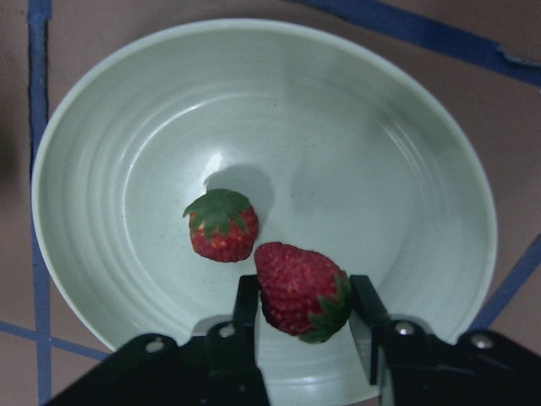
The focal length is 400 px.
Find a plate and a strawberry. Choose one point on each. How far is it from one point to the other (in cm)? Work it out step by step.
Plate: at (356, 169), depth: about 16.8 cm
Strawberry: at (305, 288), depth: about 13.8 cm
Gap across the image: about 5.0 cm
Depth gap = 16.8 - 13.8 = 3.0 cm
Distance = sqrt(gap across the image^2 + depth gap^2) = sqrt(5.0^2 + 3.0^2) = 5.8 cm
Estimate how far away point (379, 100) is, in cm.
14.4
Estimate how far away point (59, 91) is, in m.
0.173
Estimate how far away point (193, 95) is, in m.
0.156
